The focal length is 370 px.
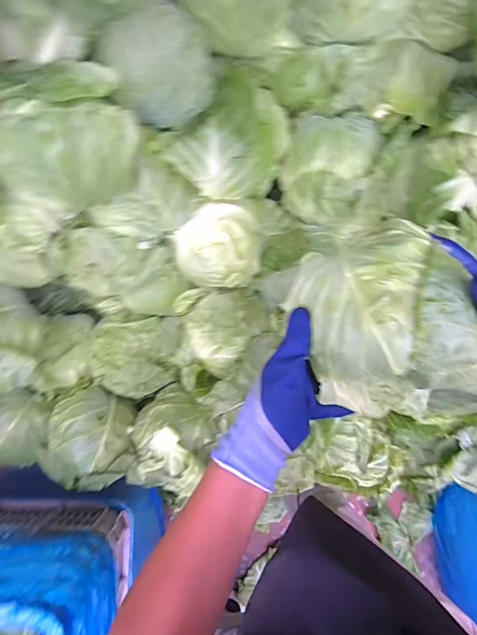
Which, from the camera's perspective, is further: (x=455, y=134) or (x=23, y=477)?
(x=23, y=477)

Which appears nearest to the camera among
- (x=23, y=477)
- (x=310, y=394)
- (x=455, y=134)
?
(x=310, y=394)

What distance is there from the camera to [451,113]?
56.5 centimetres

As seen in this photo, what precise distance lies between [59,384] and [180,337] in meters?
0.242

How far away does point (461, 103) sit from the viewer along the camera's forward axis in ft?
1.813

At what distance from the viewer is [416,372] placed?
0.313 m

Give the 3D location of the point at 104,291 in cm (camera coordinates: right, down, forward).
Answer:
(-22.5, -4.3, 61.9)

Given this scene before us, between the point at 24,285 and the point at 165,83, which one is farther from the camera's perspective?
the point at 24,285

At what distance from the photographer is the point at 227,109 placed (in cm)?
54.9

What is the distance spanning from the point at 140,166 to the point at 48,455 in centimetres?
53.4

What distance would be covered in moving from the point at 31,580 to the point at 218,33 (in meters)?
0.768

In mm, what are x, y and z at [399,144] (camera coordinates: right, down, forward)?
(247, -266, 565)

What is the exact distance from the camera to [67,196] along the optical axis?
45.1 cm

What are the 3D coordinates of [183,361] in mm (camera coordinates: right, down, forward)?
(-111, 90, 746)

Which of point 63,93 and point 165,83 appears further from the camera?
point 165,83

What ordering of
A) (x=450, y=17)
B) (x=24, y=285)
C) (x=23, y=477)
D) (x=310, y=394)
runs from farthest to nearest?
1. (x=23, y=477)
2. (x=24, y=285)
3. (x=450, y=17)
4. (x=310, y=394)

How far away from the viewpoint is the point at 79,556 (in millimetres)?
586

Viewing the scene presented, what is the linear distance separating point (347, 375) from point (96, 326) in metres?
0.564

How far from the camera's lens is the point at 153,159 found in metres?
0.507

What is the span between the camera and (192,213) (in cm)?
56.2

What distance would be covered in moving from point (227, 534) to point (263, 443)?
8.0 cm

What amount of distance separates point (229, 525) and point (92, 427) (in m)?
0.443

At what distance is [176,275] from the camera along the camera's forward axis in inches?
25.95
